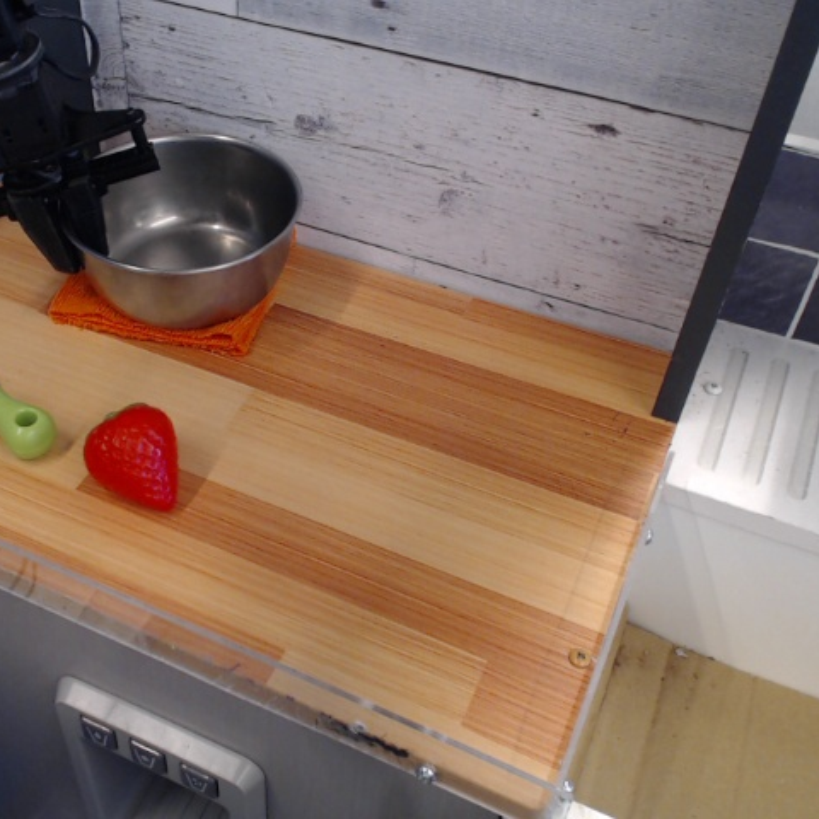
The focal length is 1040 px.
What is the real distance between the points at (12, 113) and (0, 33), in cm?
3.6
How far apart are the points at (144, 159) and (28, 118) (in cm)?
5.7
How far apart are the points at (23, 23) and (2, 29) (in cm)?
1.4
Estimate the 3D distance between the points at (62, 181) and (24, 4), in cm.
8.5
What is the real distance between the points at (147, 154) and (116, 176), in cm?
1.8
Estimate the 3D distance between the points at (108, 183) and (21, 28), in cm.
8.1
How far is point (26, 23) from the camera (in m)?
0.44
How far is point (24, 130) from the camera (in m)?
0.46
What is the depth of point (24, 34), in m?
0.45
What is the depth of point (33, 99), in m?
0.45
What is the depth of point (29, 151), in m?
0.47
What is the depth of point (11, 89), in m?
0.45
